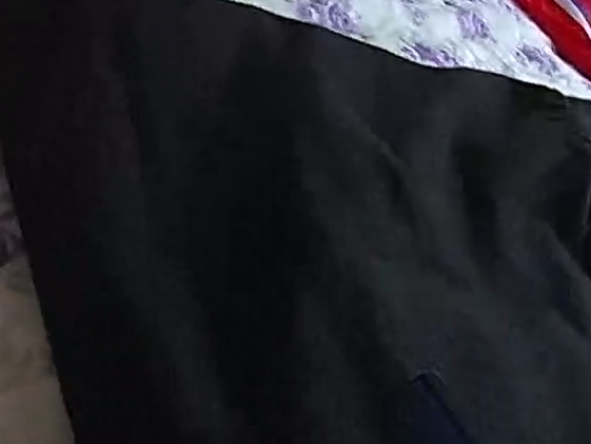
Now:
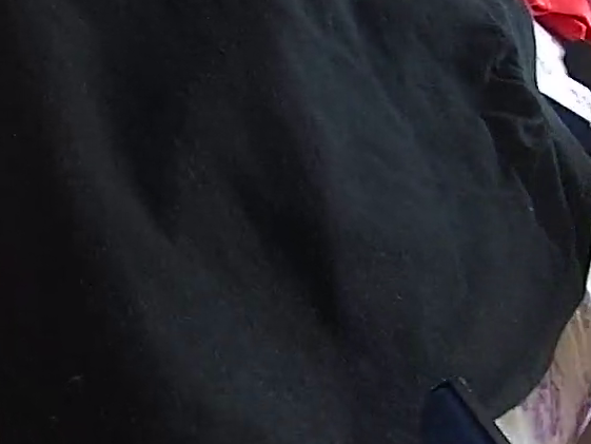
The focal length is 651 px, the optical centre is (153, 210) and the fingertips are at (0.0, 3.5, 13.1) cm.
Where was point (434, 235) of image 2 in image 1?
[540, 413]
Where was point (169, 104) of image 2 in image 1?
[274, 346]
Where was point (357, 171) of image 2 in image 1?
[455, 371]
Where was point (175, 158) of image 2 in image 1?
[285, 398]
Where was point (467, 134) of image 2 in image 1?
[564, 286]
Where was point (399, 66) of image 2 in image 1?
[491, 237]
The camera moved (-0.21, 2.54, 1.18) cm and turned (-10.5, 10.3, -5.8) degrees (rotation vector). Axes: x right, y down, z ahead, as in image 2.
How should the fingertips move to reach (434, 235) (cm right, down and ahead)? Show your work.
In image 1: (540, 413)
Lens distortion: too large to triangulate
Depth ≈ 17.2 cm
Right of the camera ≈ 7.9 cm
Down from the camera ≈ 0.7 cm
From the fingertips = (right, down, depth) - fingertips = (7.9, 0.7, 17.2) - (0.0, 3.5, 13.1) = (7.9, -2.8, 4.1) cm
If I closed now, would that point be between the fingertips? no
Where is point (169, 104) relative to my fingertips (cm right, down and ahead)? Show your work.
In image 1: (274, 346)
Lens distortion: small
Corrected for the turn = (274, 346) rotated by (10.5, -10.3, 5.8) degrees = (146, 229)
Parallax in y = 229 - 104 = 125 px
Pixels from centre = 229 - 210 = 19 px
Depth = (focal length · move down - pixels from centre · move ahead) / parallax = (651 · 2.54 - 19 · 1.18) / 125 = (1653.54 - 22.42) / 125 = 1631.12 / 125 = 13.0 cm
Right of the camera = (x - centre x) · depth / focal length = (169 - 153) · 13.0 / 651 = 0.3 cm
Down from the camera = (y - centre y) · depth / focal length = (104 - 210) · 13.0 / 651 = -2.1 cm
From the fingertips = (right, down, depth) - fingertips = (0.3, -2.1, 13.0) - (0.0, 3.5, 13.1) = (0.3, -5.6, -0.1) cm
If I closed now, would that point be between the fingertips? no
